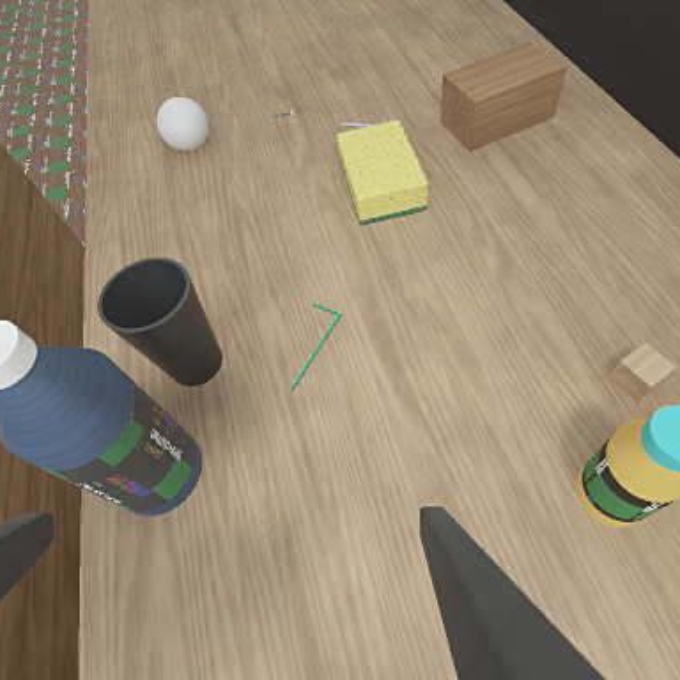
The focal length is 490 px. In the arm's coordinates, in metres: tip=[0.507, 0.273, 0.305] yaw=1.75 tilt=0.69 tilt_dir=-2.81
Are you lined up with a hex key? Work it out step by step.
Hex key: pixel (319, 342)
Spot straight below the gripper: (346, 601)
Gap right in the picture: about -0.019 m
Gap up in the picture: about 0.193 m
Picture right, in the arm's axes = (cos(yaw), sin(yaw)) = (cos(1.75), sin(1.75)) = (-0.178, 0.984)
Picture up, in the arm's axes = (-sin(yaw), cos(yaw)) = (-0.984, -0.178)
Move = gap right * picture right + gap up * picture up = -0.019 * (-0.178, 0.984) + 0.193 * (-0.984, -0.178) = (-0.187, -0.053) m
Goal = tip + move = (0.507, 0.273) + (-0.187, -0.053) = (0.320, 0.220) m
Distance to move = sqrt((-0.187)^2 + (-0.053)^2) = 0.194 m
Lined up (within 0.02 m)? 0.194 >= 0.02, so no
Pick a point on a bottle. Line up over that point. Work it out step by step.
Bottle: pixel (80, 418)
Spot straight below the gripper: (346, 601)
Gap right in the picture: about -0.118 m
Gap up in the picture: about 0.074 m
Picture right, in the arm's axes = (cos(yaw), sin(yaw)) = (cos(1.75), sin(1.75)) = (-0.178, 0.984)
Picture up, in the arm's axes = (-sin(yaw), cos(yaw)) = (-0.984, -0.178)
Move = gap right * picture right + gap up * picture up = -0.118 * (-0.178, 0.984) + 0.074 * (-0.984, -0.178) = (-0.052, -0.129) m
Goal = tip + move = (0.507, 0.273) + (-0.052, -0.129) = (0.455, 0.144) m
Distance to move = sqrt((-0.052)^2 + (-0.129)^2) = 0.139 m
Lined up before the move (within 0.02 m)? 0.139 >= 0.02, so no
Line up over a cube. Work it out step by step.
Cube: pixel (641, 372)
Spot straight below the gripper: (346, 601)
Gap right in the picture: about 0.212 m
Gap up in the picture: about 0.133 m
Picture right, in the arm's axes = (cos(yaw), sin(yaw)) = (cos(1.75), sin(1.75)) = (-0.178, 0.984)
Picture up, in the arm's axes = (-sin(yaw), cos(yaw)) = (-0.984, -0.178)
Move = gap right * picture right + gap up * picture up = 0.212 * (-0.178, 0.984) + 0.133 * (-0.984, -0.178) = (-0.169, 0.185) m
Goal = tip + move = (0.507, 0.273) + (-0.169, 0.185) = (0.338, 0.458) m
Distance to move = sqrt((-0.169)^2 + 0.185^2) = 0.251 m
Lined up before the move (within 0.02 m)? 0.251 >= 0.02, so no
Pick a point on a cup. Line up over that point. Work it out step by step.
Cup: pixel (170, 337)
Spot straight below the gripper: (346, 601)
Gap right in the picture: about -0.110 m
Gap up in the picture: about 0.157 m
Picture right, in the arm's axes = (cos(yaw), sin(yaw)) = (cos(1.75), sin(1.75)) = (-0.178, 0.984)
Picture up, in the arm's axes = (-sin(yaw), cos(yaw)) = (-0.984, -0.178)
Move = gap right * picture right + gap up * picture up = -0.110 * (-0.178, 0.984) + 0.157 * (-0.984, -0.178) = (-0.135, -0.136) m
Goal = tip + move = (0.507, 0.273) + (-0.135, -0.136) = (0.372, 0.137) m
Distance to move = sqrt((-0.135)^2 + (-0.136)^2) = 0.192 m
Lined up before the move (within 0.02 m)? 0.192 >= 0.02, so no
